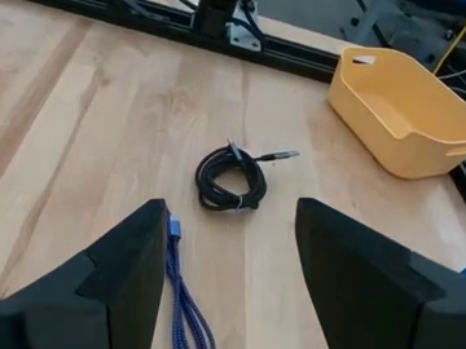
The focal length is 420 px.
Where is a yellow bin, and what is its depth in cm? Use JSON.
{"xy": [401, 109], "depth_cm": 62.4}
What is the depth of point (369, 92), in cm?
64.0
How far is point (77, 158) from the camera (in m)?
0.408
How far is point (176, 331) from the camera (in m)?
0.303
